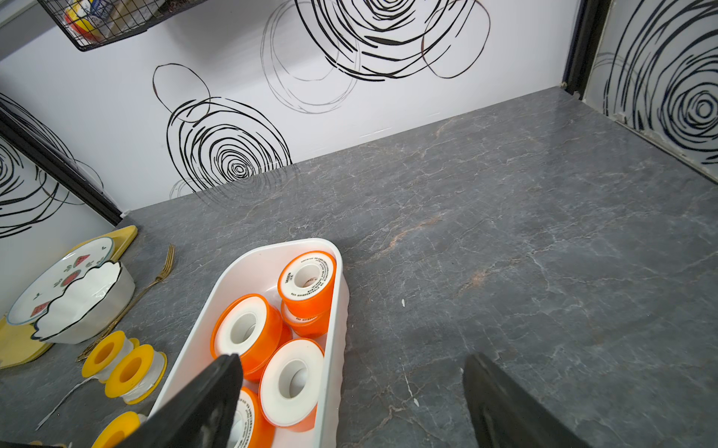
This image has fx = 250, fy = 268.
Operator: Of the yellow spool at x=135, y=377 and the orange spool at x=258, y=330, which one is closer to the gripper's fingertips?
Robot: orange spool
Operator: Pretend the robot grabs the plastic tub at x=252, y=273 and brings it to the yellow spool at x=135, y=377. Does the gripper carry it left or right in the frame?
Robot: left
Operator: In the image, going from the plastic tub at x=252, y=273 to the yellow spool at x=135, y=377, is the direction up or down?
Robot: down
